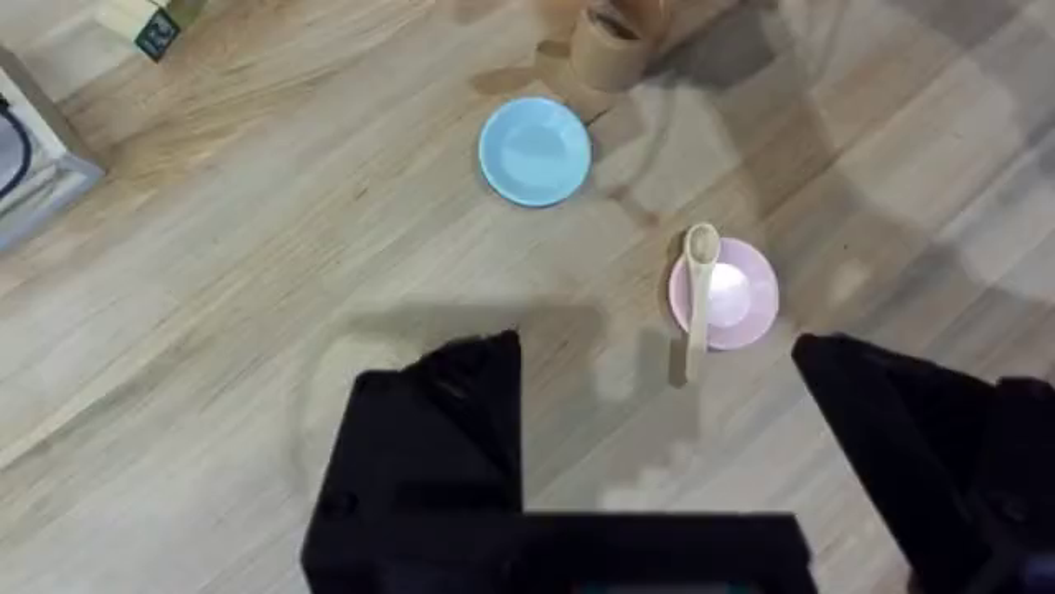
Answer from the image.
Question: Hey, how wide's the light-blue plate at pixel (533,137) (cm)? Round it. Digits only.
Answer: 8

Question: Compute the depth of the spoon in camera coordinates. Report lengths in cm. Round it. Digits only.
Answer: 42

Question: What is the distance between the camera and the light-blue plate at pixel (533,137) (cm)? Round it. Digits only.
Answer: 43

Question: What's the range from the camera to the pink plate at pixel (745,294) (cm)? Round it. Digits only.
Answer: 43

